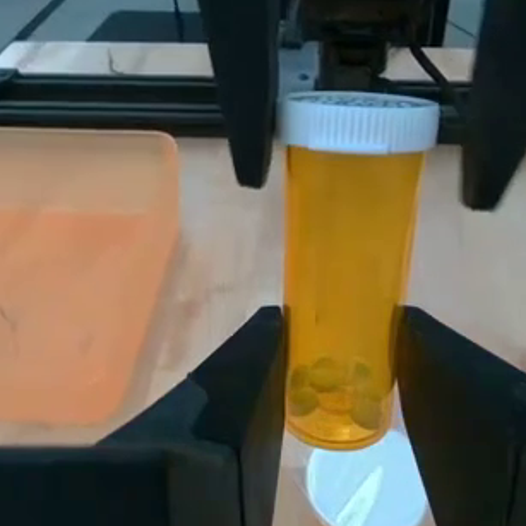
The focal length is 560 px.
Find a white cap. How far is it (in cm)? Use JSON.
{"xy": [350, 122], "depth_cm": 7.9}
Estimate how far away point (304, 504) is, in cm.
25.9
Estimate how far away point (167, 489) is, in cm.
3.8
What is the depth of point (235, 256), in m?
0.38
